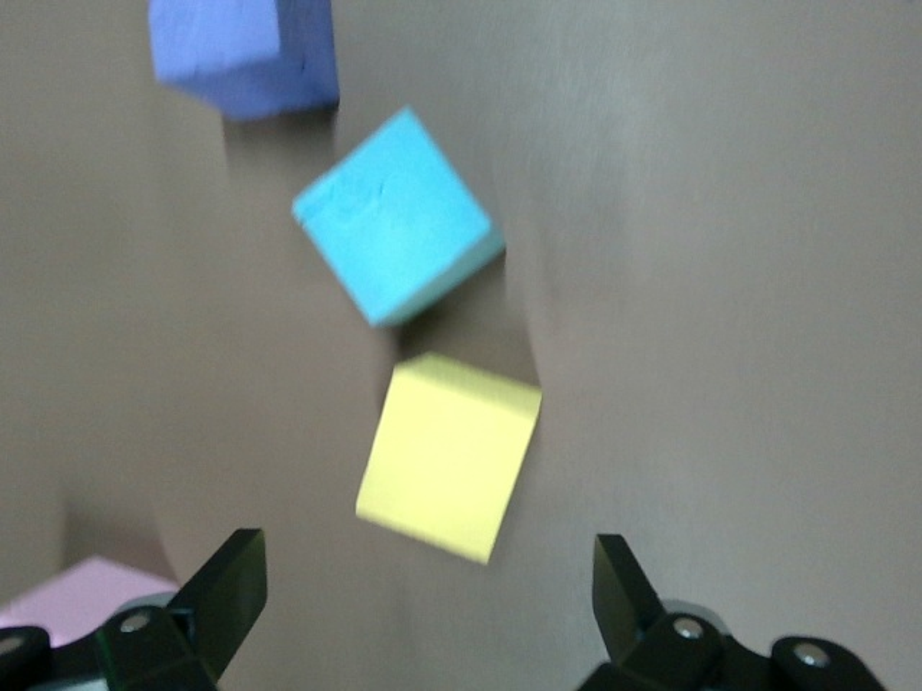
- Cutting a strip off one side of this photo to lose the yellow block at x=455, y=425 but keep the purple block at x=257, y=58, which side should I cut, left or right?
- right
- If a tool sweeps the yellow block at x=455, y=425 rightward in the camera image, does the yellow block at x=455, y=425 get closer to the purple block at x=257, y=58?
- no
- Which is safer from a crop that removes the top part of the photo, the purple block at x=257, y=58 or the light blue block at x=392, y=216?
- the light blue block
